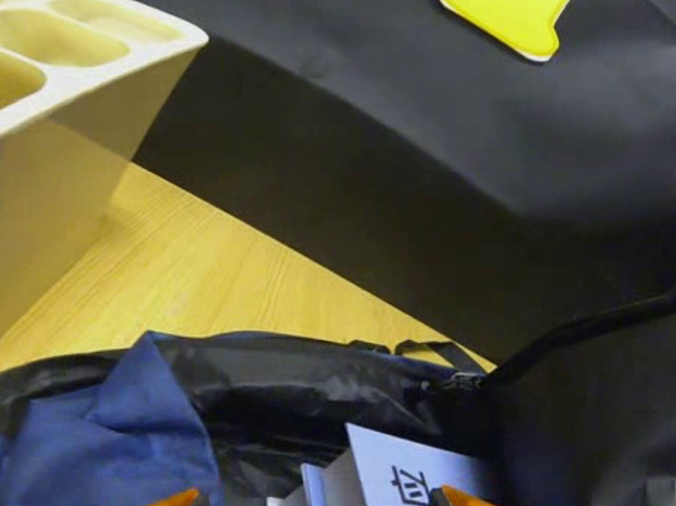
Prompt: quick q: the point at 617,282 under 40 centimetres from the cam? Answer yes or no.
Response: no

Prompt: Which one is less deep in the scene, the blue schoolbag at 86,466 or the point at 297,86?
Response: the blue schoolbag at 86,466

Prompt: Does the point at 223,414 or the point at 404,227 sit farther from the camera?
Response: the point at 404,227

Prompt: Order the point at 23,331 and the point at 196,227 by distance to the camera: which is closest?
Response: the point at 23,331

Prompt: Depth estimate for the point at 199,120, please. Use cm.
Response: 45.1 centimetres

